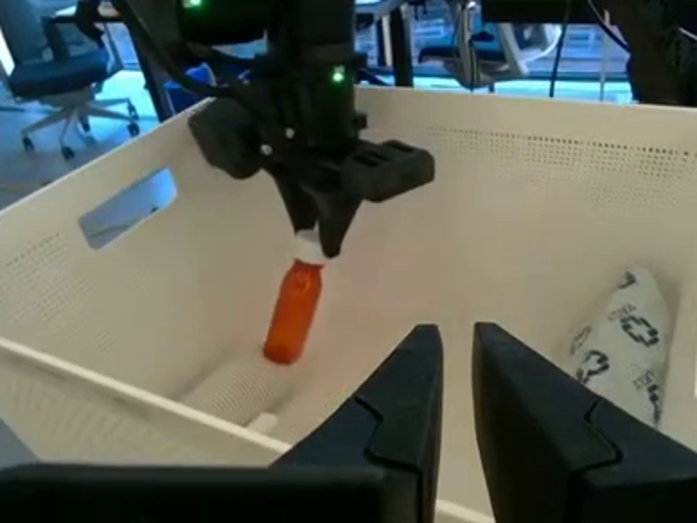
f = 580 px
Operator: Pixel (87, 62) from pixel (61, 58), distance (feet)?
Robot: roughly 0.7 feet
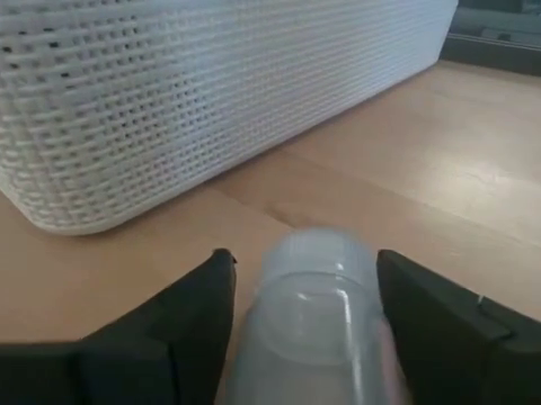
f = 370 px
Operator: Pixel (418, 45) from pixel (80, 233), distance (feet)?
Robot: roughly 0.8 feet
